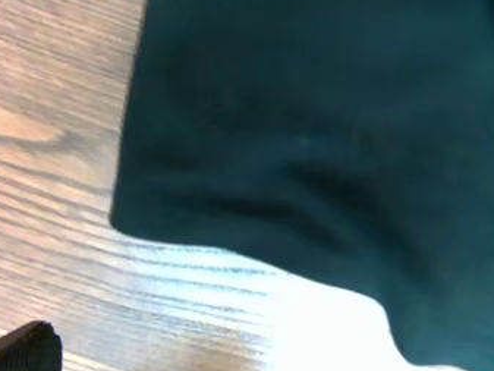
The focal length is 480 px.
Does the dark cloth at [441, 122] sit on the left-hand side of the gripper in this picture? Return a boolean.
False
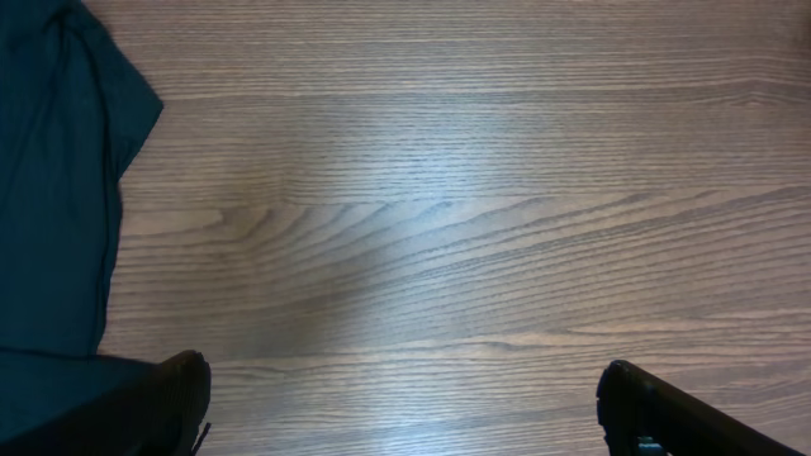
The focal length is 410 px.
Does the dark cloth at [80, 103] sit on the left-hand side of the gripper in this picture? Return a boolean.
True
